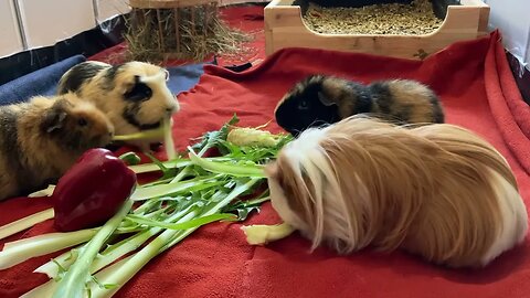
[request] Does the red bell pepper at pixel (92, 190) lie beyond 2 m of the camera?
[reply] No.
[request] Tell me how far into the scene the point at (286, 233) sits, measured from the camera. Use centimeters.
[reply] 85.7 cm.
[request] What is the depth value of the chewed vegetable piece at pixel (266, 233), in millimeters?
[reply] 854 mm.
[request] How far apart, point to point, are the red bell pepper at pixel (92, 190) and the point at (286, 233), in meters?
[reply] 0.196 m.
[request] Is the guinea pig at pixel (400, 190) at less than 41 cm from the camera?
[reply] No.
